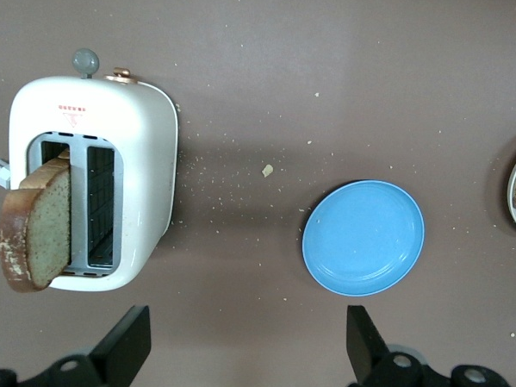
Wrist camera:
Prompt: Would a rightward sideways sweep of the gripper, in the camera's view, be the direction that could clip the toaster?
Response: no

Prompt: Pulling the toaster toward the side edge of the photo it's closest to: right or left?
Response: left

